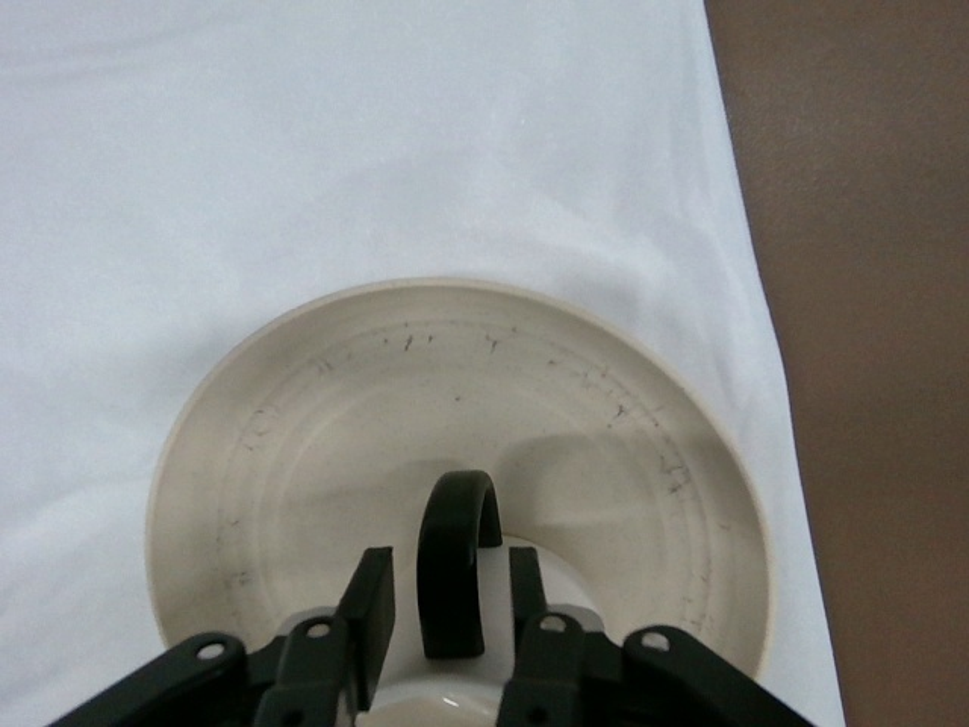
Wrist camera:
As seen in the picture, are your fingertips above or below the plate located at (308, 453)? below
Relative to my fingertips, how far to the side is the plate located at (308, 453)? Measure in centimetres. left by 5.9 cm
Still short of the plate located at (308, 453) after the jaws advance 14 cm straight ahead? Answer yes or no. no
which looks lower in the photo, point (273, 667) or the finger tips point (273, 667)
